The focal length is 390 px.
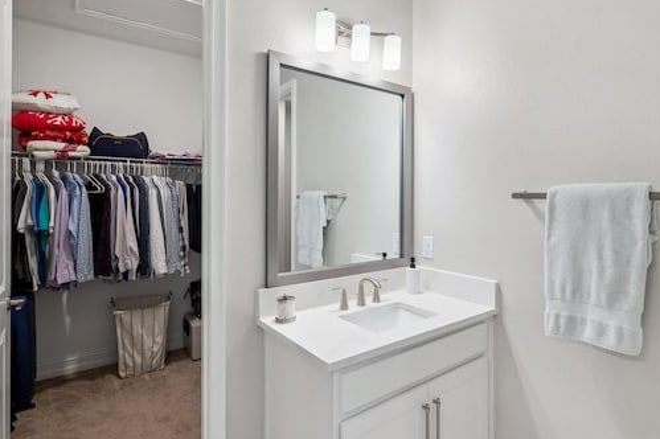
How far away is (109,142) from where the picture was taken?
288 centimetres

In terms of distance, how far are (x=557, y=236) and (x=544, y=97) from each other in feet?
1.87

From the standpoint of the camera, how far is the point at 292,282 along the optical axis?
1.70 meters

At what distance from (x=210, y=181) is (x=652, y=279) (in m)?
1.59

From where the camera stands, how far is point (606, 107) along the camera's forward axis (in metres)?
1.34

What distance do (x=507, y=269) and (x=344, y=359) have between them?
2.91 feet

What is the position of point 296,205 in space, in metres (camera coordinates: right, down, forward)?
(-0.15, -0.07, 1.77)

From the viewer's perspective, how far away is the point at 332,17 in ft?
5.39

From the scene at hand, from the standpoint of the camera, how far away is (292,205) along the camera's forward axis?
1751mm

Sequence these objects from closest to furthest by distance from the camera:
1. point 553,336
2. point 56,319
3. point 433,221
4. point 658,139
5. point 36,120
1. point 658,139
2. point 553,336
3. point 433,221
4. point 36,120
5. point 56,319

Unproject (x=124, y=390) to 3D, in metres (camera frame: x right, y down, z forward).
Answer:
(-1.36, 1.13, 2.73)

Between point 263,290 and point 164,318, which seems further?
point 164,318

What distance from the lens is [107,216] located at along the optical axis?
2.66 m

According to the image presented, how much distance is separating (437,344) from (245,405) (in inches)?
31.4

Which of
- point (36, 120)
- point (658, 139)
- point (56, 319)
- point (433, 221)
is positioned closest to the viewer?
point (658, 139)

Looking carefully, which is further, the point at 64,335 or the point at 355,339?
the point at 64,335

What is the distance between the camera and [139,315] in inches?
117

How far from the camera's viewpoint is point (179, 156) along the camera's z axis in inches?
122

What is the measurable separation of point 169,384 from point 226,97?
2193 mm

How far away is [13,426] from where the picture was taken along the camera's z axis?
2335mm

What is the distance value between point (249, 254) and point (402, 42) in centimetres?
138

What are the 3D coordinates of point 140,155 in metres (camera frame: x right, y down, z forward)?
(-1.44, -0.50, 3.01)
